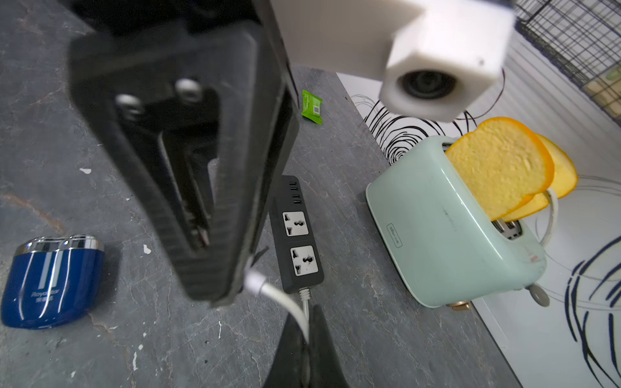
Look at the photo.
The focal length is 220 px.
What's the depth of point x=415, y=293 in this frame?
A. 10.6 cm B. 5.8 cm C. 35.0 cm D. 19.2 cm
C. 35.0 cm
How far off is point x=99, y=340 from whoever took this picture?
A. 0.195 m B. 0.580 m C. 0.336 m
A. 0.195 m
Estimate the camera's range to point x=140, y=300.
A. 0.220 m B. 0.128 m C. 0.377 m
A. 0.220 m
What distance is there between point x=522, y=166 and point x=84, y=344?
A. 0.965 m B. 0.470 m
B. 0.470 m
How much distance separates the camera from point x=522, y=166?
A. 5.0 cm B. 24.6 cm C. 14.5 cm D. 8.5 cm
B. 24.6 cm
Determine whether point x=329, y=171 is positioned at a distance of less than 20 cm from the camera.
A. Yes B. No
B. No
